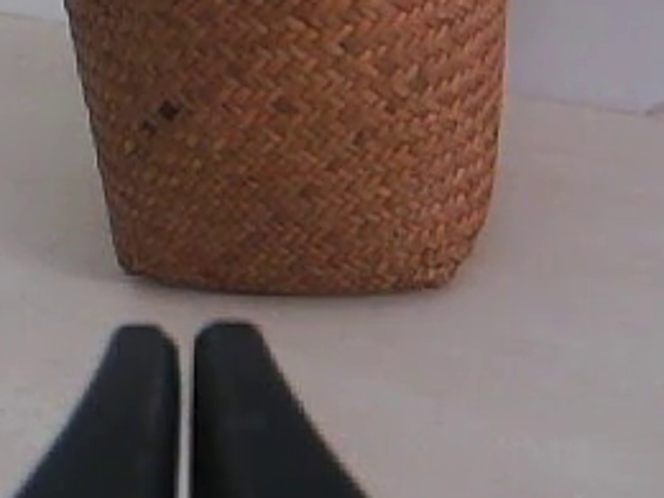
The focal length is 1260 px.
Find the distance between the spot at (588, 330) and the camera. Report lengths in mm. roughly 566 mm
Is the spot at (435, 42) out past 1100 mm from the camera? Reply YES or NO. NO
Compute the norm of the vector from the spot at (435, 42) to the spot at (67, 394). Report lengths in mm. roughly 218 mm
The spot at (588, 330) and the spot at (249, 231): distance (mm)? roughly 151 mm
Depth comparison between the spot at (292, 287) and the spot at (144, 348): which is farther? the spot at (292, 287)
Please give distance of the spot at (144, 348) from the spot at (292, 287). Report lengths in mm. roughly 476 mm
What distance separates the spot at (67, 394) from the camera (mm)? roughly 547 mm
What is the depth value of the spot at (269, 215) (mm)? roughly 560 mm
